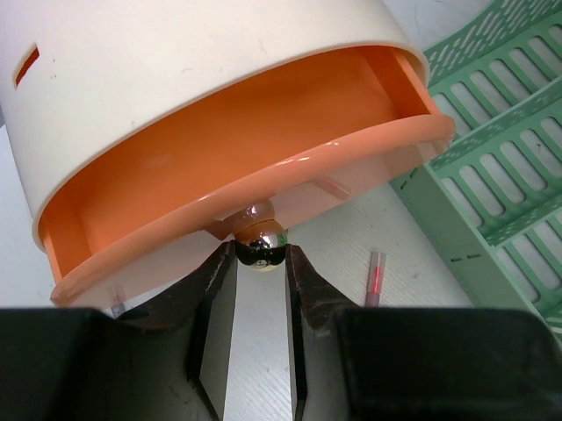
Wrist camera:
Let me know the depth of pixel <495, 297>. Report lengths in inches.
about 10.5 in
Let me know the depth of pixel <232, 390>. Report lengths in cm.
about 32.9 cm
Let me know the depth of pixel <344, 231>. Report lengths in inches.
about 13.6 in
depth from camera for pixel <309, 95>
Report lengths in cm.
about 17.4 cm
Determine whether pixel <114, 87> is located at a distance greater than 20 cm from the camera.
no
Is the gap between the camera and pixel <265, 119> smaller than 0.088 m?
no
